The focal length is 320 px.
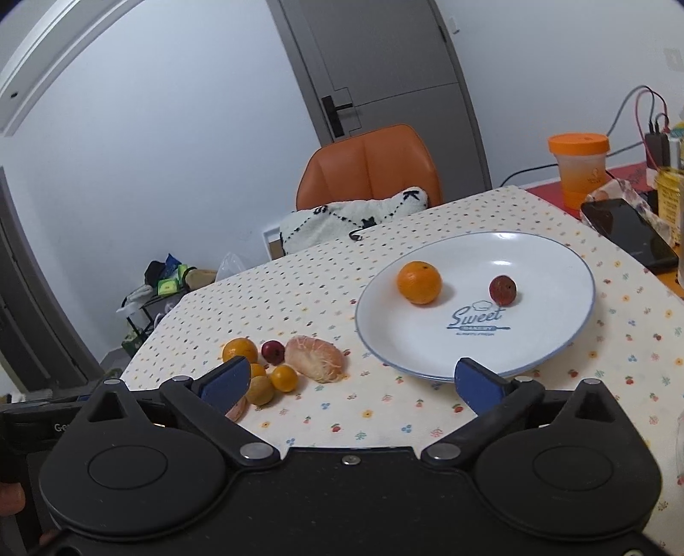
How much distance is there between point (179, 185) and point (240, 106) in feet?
1.958

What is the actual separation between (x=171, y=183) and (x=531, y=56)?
6.447 ft

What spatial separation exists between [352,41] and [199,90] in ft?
2.943

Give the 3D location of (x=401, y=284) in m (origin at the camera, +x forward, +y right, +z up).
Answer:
(0.303, 0.047, -0.003)

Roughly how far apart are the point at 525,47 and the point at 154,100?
193.8cm

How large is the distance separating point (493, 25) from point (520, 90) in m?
0.317

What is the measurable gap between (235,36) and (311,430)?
193.2cm

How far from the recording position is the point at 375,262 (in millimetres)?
448

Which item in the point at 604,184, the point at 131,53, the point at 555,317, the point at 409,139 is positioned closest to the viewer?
the point at 555,317

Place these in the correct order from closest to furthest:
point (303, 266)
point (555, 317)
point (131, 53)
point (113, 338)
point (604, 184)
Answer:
1. point (555, 317)
2. point (604, 184)
3. point (303, 266)
4. point (131, 53)
5. point (113, 338)

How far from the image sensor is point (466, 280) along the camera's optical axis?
0.313 m

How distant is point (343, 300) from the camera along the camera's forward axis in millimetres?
384

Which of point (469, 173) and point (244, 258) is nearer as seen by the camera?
point (469, 173)

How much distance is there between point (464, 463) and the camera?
0.054 metres

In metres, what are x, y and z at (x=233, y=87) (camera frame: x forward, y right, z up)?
(1.445, -0.655, 1.078)

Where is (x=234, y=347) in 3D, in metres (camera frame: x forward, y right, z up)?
(0.307, -0.121, -0.068)

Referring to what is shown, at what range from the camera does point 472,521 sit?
3.7 centimetres

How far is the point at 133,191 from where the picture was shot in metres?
1.650

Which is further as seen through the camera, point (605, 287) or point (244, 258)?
point (244, 258)

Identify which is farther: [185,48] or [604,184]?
[185,48]

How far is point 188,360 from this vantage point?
1.233 feet

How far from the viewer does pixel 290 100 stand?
1505 mm

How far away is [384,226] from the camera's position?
1.845 ft
